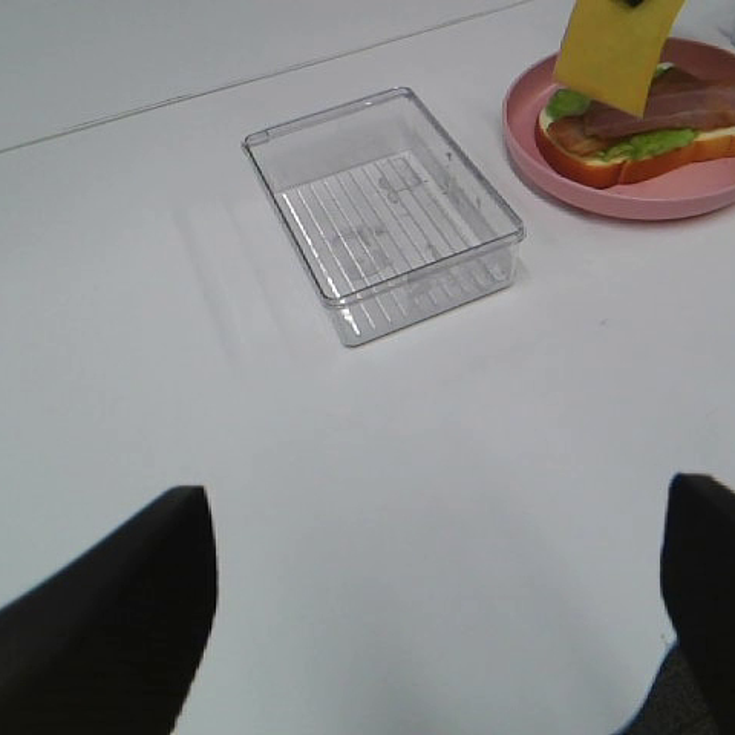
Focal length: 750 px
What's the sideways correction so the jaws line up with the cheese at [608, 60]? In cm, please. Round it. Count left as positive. -12
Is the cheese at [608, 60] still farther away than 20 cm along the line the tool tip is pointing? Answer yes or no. Yes.
